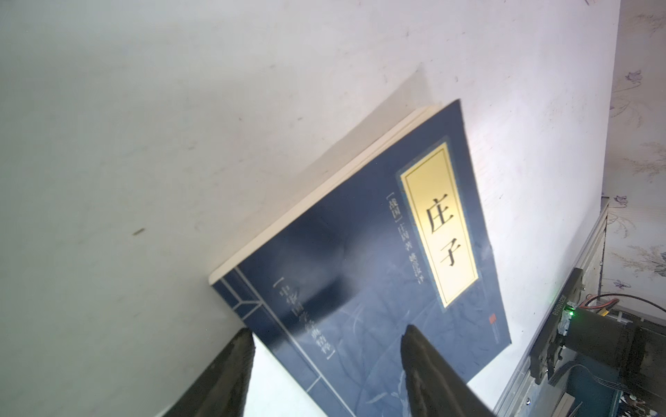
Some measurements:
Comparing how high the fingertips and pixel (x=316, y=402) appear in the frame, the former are higher.
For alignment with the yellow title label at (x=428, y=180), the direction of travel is right.
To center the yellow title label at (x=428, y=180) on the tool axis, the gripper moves 5 centimeters right and 5 centimeters up.
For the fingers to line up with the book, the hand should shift 2 centimeters right.
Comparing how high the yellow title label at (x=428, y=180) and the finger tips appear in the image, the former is higher.
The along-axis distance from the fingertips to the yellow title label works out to 4 centimeters.
